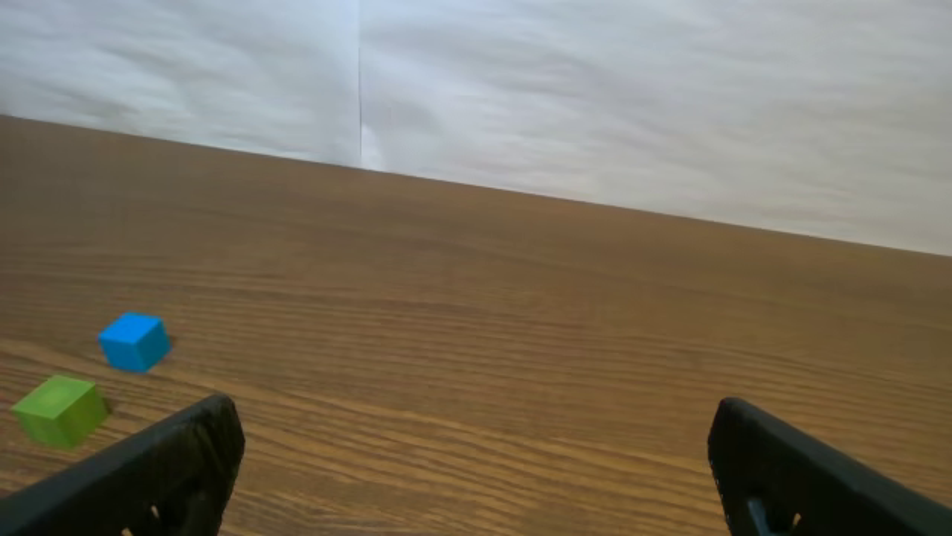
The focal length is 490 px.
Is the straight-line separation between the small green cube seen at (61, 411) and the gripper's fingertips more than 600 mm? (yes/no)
No
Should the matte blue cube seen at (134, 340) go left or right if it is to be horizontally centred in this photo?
right
